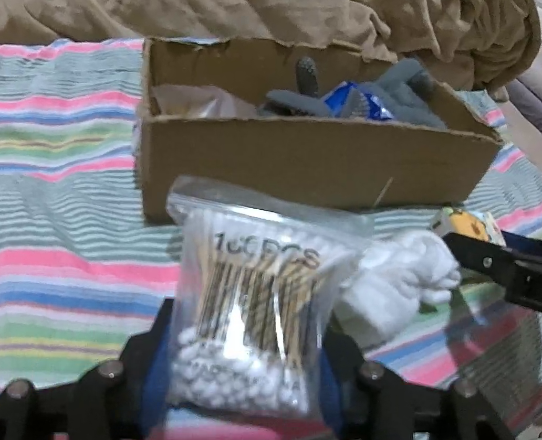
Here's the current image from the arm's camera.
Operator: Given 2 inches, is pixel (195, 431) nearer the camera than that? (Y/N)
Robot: N
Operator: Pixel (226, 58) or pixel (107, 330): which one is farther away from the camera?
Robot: pixel (226, 58)
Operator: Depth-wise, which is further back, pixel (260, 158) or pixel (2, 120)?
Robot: pixel (2, 120)
